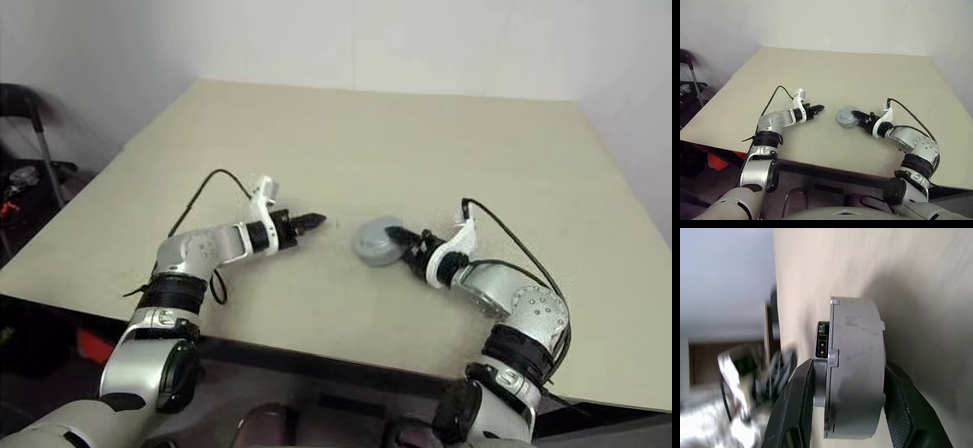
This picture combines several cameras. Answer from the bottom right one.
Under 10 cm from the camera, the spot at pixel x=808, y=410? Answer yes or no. Yes.
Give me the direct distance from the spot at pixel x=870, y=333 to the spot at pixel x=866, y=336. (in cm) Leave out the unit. 0.3
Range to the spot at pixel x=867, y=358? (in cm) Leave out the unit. 7.7
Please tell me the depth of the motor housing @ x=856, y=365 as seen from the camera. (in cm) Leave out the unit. 7.5
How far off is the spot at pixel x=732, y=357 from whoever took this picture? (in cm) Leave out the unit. 24.3
